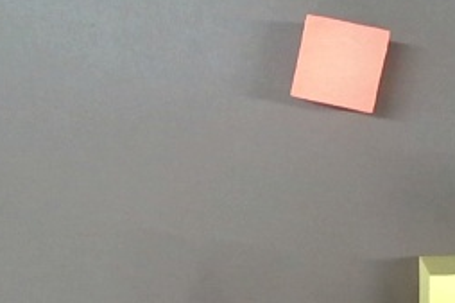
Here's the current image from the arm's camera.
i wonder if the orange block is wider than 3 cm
Yep.
